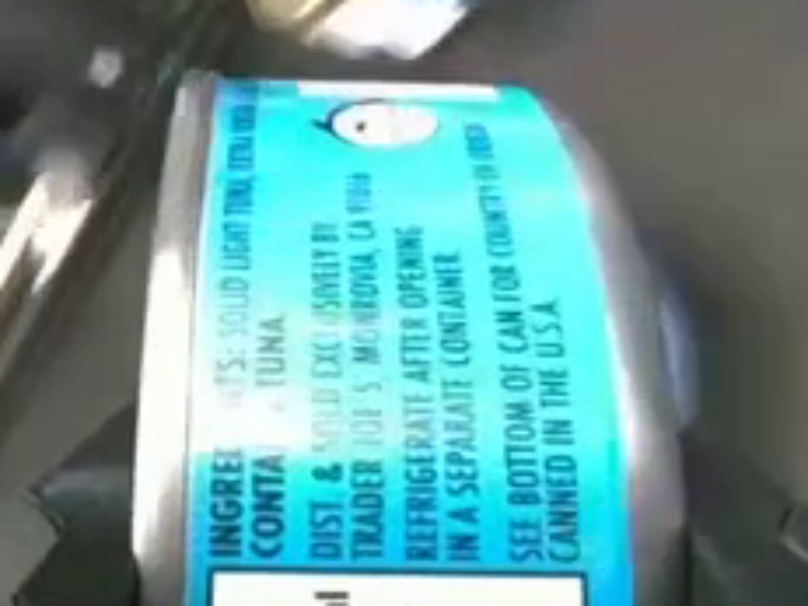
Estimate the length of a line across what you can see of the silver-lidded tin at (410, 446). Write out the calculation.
True span ~ 3.4 cm
Opposite edges: (141, 446), (673, 446)
Apparent span = 673 - 141 = 532 px
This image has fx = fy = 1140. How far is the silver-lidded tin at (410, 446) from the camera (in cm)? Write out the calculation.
Distance = focal length * true span / apparent span = 1140 * 3.4 / 532 = 7.3 cm
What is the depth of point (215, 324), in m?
0.08
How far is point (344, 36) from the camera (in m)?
0.34
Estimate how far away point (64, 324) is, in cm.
57.8
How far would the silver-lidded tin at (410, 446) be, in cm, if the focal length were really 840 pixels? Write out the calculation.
Distance = focal length * true span / apparent span = 840 * 3.4 / 532 = 5.4 cm
